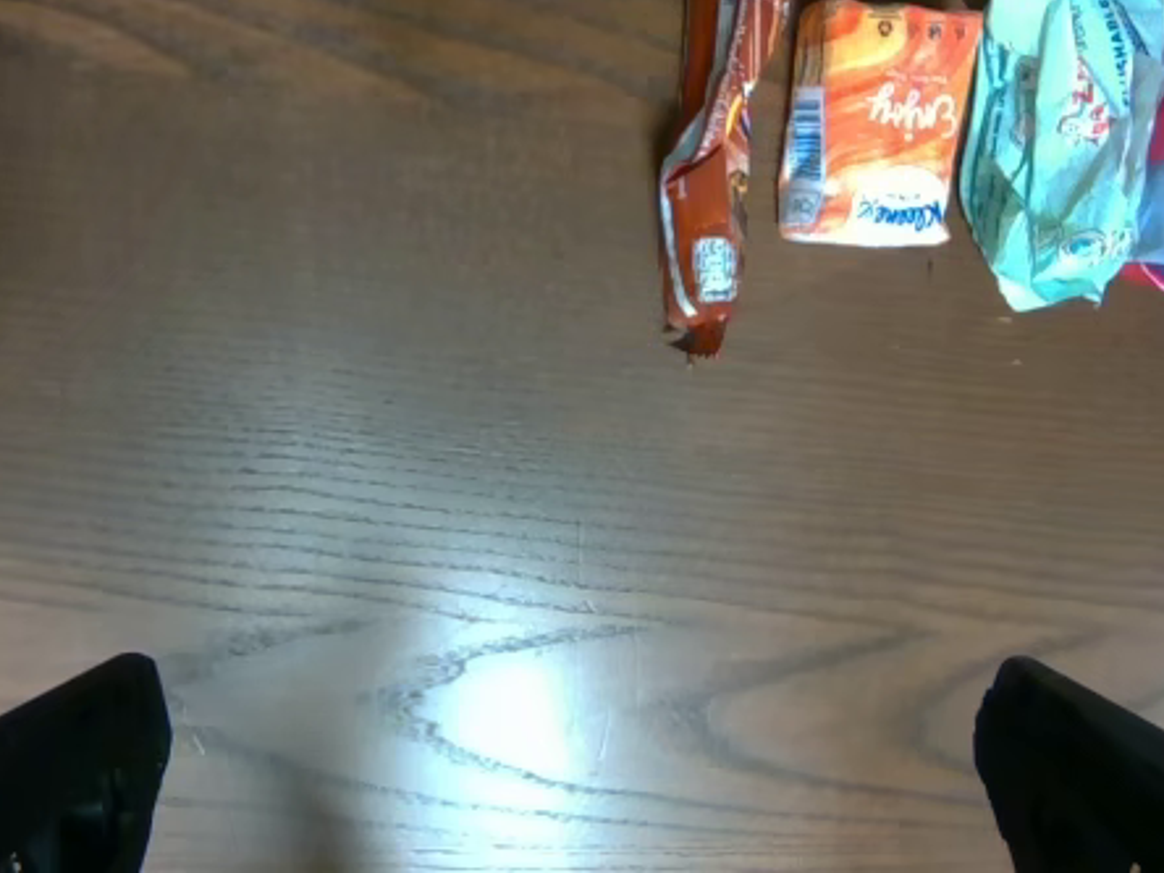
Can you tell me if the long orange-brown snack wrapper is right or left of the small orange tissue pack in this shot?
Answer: left
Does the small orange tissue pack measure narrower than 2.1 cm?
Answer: Nope.
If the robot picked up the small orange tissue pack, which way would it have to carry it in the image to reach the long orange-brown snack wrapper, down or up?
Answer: down
